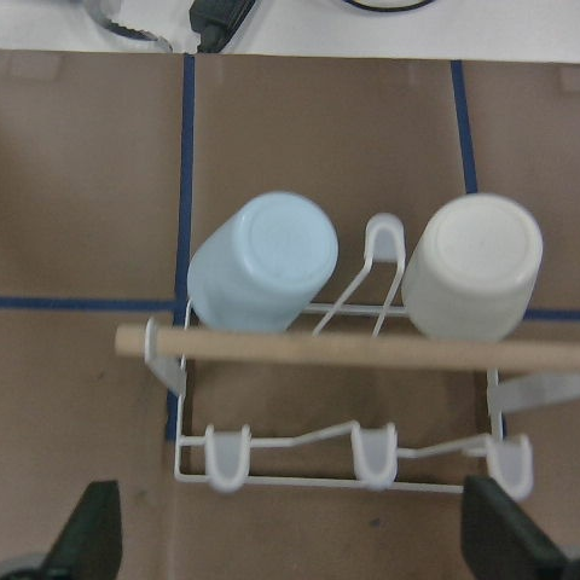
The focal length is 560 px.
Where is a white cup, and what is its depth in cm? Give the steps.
Pixel: (474, 266)
Edges: (415, 249), (532, 288)
Size in the image = sqrt((532 - 415)**2 + (288 - 249)**2) = 123 px
Physical size ~ 6.4 cm
Depth = focal length * physical size / size in the image = 560 * 6.4 / 123 = 29.1 cm
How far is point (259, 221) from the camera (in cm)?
28.7
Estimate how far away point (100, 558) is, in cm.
12.7
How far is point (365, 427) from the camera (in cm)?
41.0
